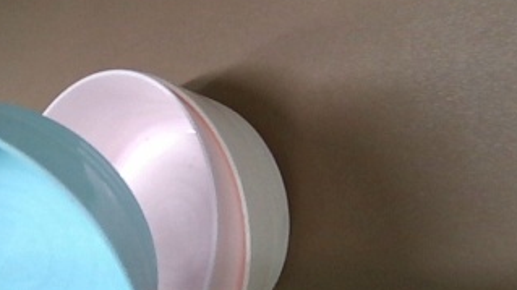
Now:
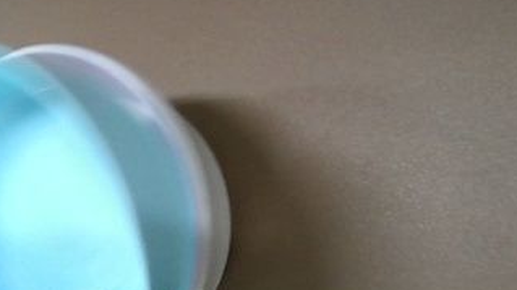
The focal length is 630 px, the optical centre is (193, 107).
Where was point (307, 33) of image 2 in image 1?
out of view
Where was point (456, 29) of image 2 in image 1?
out of view
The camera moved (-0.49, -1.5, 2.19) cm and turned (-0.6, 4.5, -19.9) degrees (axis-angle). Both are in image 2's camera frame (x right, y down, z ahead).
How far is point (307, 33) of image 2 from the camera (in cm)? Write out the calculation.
In image 1: out of view, so can't triangulate
Depth ≈ 22.9 cm
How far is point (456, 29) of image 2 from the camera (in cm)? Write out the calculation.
In image 1: out of view, so can't triangulate
Depth ≈ 20.0 cm
